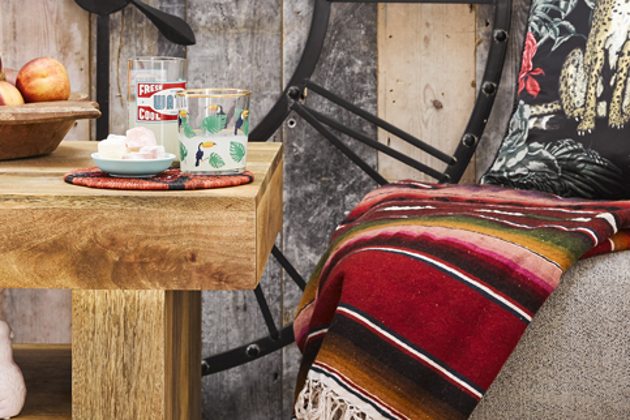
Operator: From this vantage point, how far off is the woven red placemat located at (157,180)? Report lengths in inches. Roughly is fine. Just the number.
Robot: 67
